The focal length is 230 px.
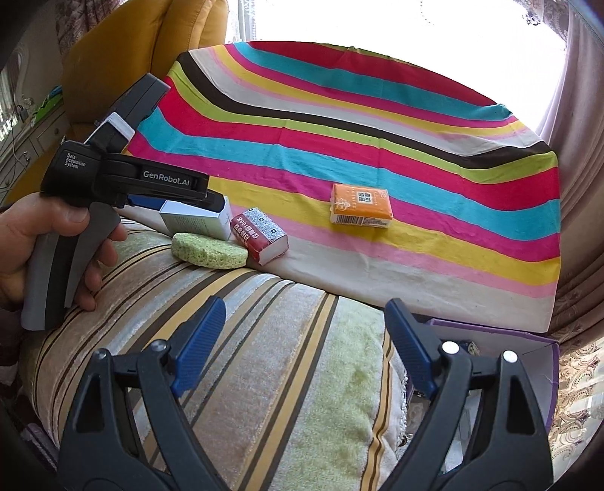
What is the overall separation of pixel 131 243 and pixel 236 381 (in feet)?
0.610

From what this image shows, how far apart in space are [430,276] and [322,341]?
0.573 feet

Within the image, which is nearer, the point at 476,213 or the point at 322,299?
the point at 322,299

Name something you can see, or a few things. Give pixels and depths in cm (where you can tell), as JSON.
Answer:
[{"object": "striped cushion", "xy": [245, 359], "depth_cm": 12.0}, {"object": "purple box", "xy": [529, 359]}, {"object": "yellow leather backrest", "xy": [125, 57]}]

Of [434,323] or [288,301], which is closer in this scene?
[288,301]

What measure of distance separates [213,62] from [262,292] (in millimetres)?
570

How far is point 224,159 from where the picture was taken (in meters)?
0.362

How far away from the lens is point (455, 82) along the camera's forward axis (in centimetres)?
45.1

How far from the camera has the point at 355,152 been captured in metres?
0.388

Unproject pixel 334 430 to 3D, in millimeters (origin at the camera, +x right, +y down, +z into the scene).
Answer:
(16, 110, 96)

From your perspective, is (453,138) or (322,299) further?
(453,138)

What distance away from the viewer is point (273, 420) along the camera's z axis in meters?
0.093

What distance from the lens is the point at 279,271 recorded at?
248 mm

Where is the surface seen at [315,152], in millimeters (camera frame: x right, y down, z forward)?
(17, -140, 379)

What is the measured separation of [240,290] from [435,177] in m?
0.376

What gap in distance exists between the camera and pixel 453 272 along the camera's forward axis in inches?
10.02

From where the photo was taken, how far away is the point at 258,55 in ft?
1.745

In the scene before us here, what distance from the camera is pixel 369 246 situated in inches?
10.73
